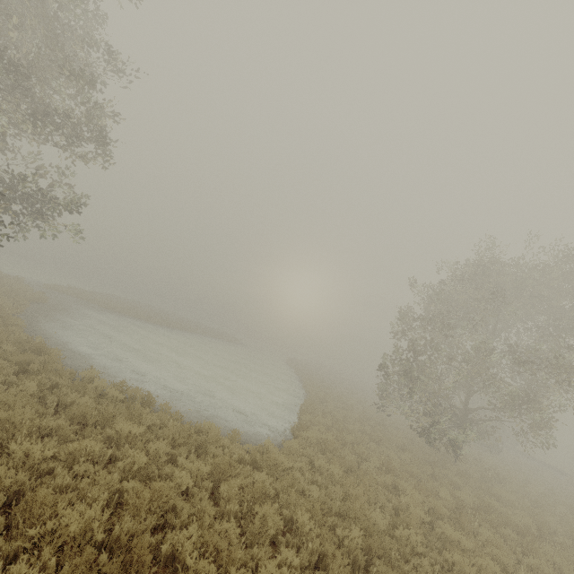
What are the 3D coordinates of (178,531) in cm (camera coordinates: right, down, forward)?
(-182, 411, 483)

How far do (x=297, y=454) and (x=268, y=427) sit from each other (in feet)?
10.6

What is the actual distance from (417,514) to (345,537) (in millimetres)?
3686

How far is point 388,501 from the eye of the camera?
9.33 m

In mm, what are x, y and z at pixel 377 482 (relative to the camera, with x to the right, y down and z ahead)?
(2976, 6471, 9477)

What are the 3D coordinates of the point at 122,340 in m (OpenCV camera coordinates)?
(-11.32, 3.67, 19.73)

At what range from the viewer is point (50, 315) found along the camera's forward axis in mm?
18797

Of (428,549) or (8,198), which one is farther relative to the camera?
(8,198)

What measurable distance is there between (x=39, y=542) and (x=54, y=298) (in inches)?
1118

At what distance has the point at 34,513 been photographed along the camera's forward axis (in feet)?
13.1

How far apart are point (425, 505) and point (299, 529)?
571 cm

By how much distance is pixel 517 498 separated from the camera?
47.8 feet

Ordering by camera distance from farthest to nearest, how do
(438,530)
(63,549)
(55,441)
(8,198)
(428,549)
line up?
(8,198) > (438,530) > (428,549) > (55,441) > (63,549)

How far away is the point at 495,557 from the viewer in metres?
7.63

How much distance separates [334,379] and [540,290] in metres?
31.4

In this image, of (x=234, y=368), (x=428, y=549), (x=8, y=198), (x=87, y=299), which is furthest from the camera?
(x=87, y=299)

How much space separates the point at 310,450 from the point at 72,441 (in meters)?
7.36

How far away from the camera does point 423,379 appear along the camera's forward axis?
55.7ft

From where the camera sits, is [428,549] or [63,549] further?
[428,549]

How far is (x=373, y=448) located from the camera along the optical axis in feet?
46.6

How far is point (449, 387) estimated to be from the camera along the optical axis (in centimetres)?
1495

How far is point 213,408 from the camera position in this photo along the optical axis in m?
12.8

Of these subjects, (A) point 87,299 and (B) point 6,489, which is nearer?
(B) point 6,489
